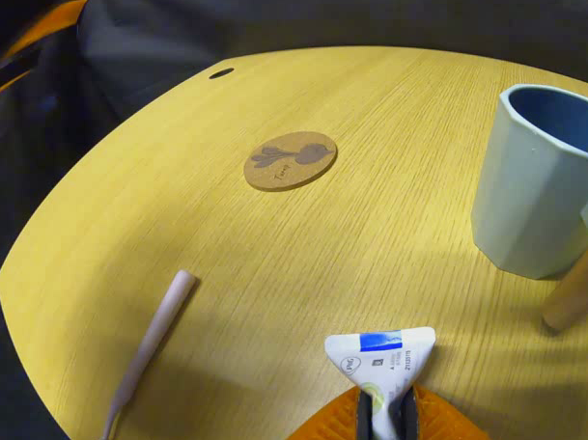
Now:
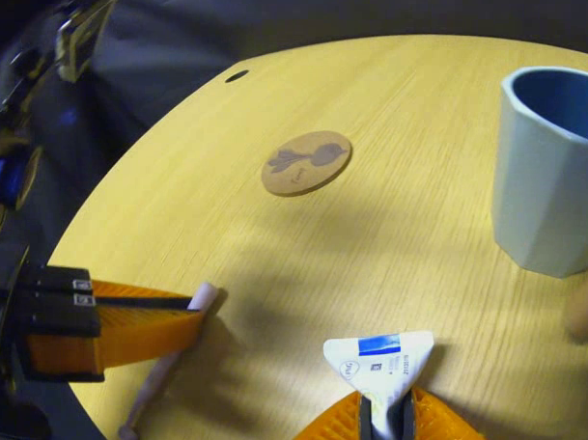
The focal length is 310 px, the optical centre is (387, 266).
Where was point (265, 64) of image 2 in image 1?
[250, 64]
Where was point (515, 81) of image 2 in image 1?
[511, 94]
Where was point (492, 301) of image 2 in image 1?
[473, 299]
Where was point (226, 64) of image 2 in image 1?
[211, 61]
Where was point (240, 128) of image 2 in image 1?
[224, 123]
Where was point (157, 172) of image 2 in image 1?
[135, 161]
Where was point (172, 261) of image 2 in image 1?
[145, 249]
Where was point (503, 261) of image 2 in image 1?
[482, 262]
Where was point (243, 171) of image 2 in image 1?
[225, 164]
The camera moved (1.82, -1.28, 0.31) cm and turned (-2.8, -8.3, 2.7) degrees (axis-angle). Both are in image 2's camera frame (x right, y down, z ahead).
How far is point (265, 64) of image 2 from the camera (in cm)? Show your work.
Match in image 1: (250, 64)
Lens distortion: too large to triangulate
Estimated depth ≈ 49.0 cm
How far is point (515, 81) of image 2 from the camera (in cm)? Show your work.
Match in image 1: (511, 94)
Lens distortion: too large to triangulate
Estimated depth ≈ 11.0 cm
